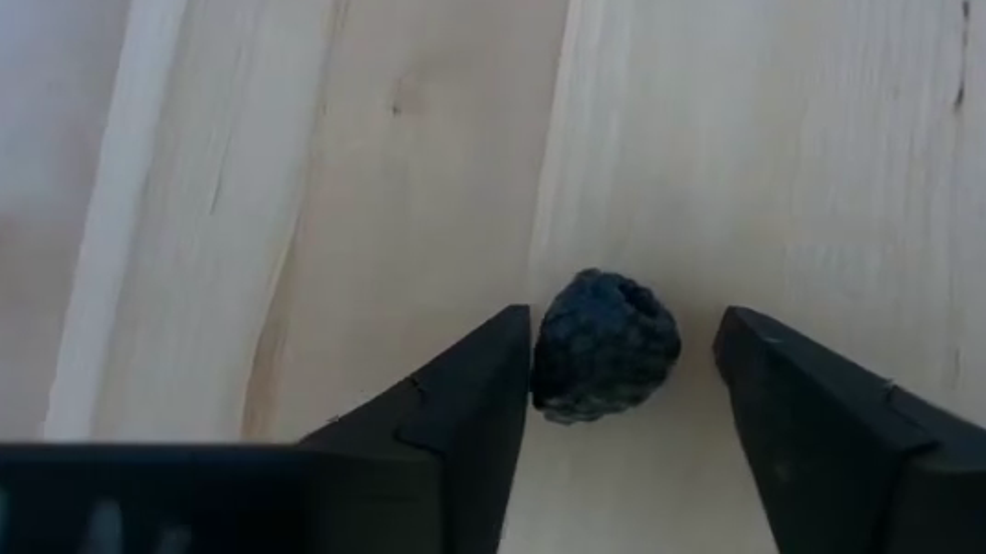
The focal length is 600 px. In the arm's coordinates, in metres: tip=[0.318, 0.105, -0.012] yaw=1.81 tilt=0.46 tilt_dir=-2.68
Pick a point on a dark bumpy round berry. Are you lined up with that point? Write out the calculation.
Dark bumpy round berry: at (604, 345)
Going straight down, the gripper lands at: (634, 332)
Error right in the picture ≈ -0.004 m
Error up in the picture ≈ -0.001 m
Picture right, in the arm's axes = (cos(yaw), sin(yaw)) = (cos(1.81), sin(1.81)) = (-0.237, 0.972)
Picture up, in the arm's axes = (-sin(yaw), cos(yaw)) = (-0.972, -0.237)
Move = error right · picture right + error up · picture up = -0.004 · (-0.237, 0.972) + (-0.001) · (-0.972, -0.237) = (0.002, -0.004) m
Target = tip + move = (0.318, 0.105) + (0.002, -0.004) = (0.320, 0.101) m
Distance to move = √(0.002² + (-0.004)²) = 0.004 m
Lined up (within 0.02 m)? 0.004 < 0.02, so yes
